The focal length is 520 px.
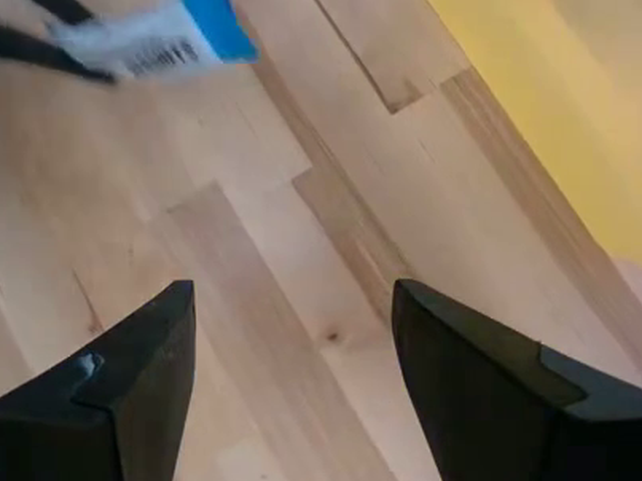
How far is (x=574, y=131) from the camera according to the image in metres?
0.242

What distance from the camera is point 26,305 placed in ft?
0.828

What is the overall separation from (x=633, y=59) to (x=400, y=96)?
101 millimetres

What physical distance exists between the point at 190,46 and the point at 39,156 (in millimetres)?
123

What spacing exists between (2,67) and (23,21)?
0.027 metres

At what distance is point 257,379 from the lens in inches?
9.69

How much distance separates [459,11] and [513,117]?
0.173 ft

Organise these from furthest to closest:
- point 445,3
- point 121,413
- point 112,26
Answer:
point 445,3
point 112,26
point 121,413

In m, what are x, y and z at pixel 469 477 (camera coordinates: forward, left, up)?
(0.085, -0.023, -0.037)

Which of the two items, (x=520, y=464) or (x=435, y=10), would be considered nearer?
(x=520, y=464)

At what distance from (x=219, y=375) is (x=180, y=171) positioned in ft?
0.331

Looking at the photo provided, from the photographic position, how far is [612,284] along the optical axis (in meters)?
0.240

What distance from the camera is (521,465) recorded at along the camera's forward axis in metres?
0.072

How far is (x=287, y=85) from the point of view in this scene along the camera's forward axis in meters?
0.249

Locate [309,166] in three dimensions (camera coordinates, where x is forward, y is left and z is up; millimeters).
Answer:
(248, 6, 35)

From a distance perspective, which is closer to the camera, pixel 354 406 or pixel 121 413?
pixel 121 413

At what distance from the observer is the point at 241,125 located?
25.0 cm

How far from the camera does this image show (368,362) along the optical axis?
0.244 metres

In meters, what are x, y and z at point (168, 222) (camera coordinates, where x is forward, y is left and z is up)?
(0.250, 0.076, 0.009)

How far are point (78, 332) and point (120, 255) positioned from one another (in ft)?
0.145

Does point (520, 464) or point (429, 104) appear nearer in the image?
point (520, 464)

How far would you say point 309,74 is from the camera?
0.249 m

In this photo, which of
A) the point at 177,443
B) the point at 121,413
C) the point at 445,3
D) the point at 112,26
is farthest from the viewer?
the point at 445,3
